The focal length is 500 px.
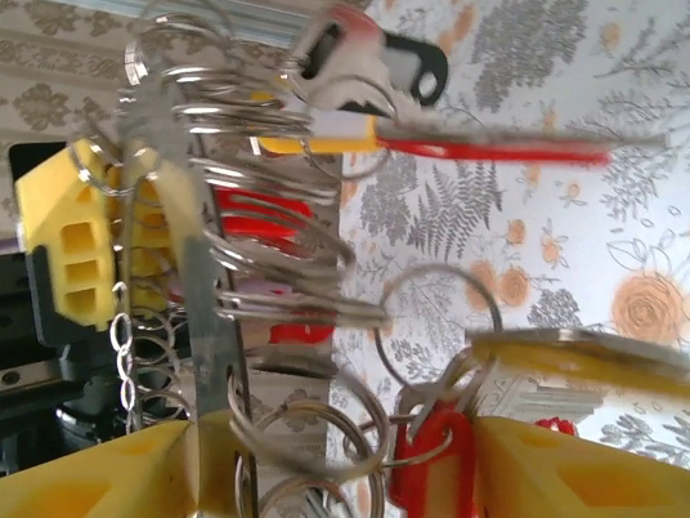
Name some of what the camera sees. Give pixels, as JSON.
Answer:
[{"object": "red key", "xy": [435, 469]}, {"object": "black-headed key", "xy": [410, 63]}]

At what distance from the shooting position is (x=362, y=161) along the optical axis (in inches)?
26.39

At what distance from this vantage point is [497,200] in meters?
0.39

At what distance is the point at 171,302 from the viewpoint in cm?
18.7

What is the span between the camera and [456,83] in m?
0.46

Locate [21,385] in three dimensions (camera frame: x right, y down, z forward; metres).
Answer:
(-0.125, 0.049, 0.189)

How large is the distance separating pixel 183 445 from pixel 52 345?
11.6cm

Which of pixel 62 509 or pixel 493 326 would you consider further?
pixel 493 326

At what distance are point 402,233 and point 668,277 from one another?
12.08 inches

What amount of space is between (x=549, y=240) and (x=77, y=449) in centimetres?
29.9

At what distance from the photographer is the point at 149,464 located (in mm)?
72

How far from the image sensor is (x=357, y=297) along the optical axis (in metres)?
0.65

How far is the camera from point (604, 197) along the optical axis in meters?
0.29

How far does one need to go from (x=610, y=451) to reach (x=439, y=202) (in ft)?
1.34

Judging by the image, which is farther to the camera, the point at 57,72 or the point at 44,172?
the point at 57,72

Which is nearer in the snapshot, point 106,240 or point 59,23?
point 106,240

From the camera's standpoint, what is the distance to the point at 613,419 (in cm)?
27.9

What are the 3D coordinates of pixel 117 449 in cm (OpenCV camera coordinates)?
(-3.5, 3.0, 7.7)
